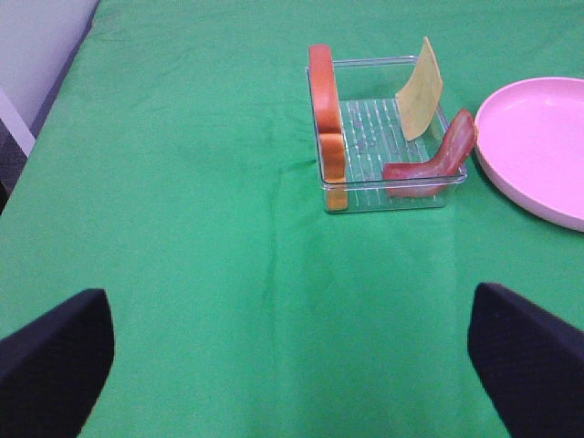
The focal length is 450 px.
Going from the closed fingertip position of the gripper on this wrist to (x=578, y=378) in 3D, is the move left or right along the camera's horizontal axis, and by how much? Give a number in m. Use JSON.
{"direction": "right", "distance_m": 0.051}

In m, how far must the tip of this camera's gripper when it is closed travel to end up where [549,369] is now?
0.060

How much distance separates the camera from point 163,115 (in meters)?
0.548

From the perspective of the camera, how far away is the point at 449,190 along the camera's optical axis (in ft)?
1.380

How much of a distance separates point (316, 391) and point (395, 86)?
14.40 inches

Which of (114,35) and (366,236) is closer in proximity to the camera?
(366,236)

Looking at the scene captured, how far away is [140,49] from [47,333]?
0.617 metres

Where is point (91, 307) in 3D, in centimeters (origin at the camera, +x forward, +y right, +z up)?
(10.8, -4.7, -2.6)

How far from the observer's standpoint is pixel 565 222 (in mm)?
408

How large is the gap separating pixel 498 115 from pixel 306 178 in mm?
231

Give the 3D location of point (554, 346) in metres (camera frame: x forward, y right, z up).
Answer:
(0.088, 0.051, -0.028)

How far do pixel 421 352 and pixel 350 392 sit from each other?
6.5cm

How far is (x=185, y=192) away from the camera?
0.469 metres

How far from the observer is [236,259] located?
41.5 cm

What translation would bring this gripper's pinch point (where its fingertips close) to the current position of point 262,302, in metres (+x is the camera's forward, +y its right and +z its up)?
(0.266, -0.024, -0.057)

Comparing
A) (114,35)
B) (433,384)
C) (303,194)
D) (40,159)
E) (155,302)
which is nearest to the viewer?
(433,384)

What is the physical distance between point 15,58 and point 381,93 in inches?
17.67

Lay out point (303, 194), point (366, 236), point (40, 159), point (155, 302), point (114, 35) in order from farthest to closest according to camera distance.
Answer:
point (114, 35) > point (40, 159) > point (303, 194) > point (366, 236) > point (155, 302)

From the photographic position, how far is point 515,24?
64.6 cm

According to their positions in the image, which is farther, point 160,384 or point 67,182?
point 67,182

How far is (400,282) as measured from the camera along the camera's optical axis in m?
0.395

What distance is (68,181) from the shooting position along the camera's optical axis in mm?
484

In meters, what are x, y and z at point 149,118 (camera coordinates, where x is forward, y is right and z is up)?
(0.545, -0.170, 0.098)

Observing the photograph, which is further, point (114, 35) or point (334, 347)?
point (114, 35)

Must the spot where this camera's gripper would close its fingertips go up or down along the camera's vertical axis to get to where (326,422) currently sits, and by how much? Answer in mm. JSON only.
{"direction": "down", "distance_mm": 129}

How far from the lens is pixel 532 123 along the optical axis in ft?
1.674

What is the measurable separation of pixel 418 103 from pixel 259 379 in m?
0.327
